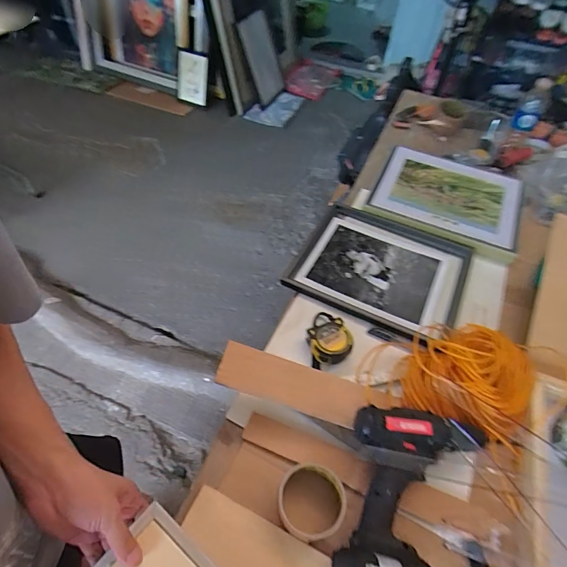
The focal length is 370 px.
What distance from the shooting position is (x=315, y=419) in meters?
0.560

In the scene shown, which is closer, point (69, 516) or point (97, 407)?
point (69, 516)

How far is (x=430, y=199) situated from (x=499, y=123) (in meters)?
0.435

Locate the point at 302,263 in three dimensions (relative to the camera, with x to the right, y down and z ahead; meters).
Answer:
(0.038, -0.040, 0.737)

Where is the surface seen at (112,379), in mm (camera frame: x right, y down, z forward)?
(-644, 360, 1405)

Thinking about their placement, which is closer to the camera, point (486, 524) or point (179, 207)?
point (486, 524)

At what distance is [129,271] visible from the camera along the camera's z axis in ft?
5.744

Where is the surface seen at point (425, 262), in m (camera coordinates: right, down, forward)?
(0.292, -0.043, 0.771)

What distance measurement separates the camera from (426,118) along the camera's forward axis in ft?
3.651

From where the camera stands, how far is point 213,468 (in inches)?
20.53

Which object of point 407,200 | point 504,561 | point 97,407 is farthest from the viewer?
point 97,407

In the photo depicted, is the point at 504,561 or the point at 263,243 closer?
the point at 504,561

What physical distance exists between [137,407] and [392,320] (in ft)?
3.438

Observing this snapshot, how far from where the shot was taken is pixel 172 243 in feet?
6.094

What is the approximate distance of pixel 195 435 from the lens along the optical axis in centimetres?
129.2

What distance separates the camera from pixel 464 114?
3.624 feet

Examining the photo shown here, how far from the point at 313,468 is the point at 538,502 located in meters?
0.282

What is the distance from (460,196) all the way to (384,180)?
0.178 m

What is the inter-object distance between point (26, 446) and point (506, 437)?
0.588 m

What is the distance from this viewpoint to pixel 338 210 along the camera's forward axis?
857 mm

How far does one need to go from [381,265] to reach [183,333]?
101.7 cm

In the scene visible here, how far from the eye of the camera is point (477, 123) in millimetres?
1084

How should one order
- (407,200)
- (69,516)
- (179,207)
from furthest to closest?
(179,207), (407,200), (69,516)
